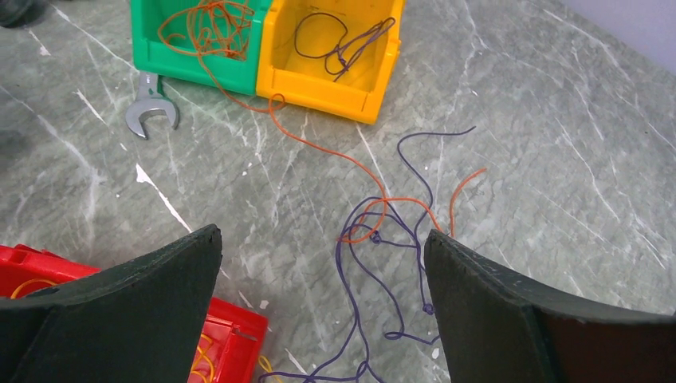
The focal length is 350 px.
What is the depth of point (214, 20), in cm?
37.7
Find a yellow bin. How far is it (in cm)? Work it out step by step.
Location: (294, 76)
Opposite edges: (260, 47), (395, 62)
Apparent size = sqrt((395 - 260)^2 + (62 - 47)^2) = 136 px
True size: about 12.4 cm
Depth = focal length * true size / apparent size = 350 * 12.4 / 136 = 31.9 cm
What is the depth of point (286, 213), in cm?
31.1
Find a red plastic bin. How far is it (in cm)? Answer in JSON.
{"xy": [235, 327], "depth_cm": 22.1}
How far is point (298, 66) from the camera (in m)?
0.380
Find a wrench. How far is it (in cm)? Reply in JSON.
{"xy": [151, 105], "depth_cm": 33.6}
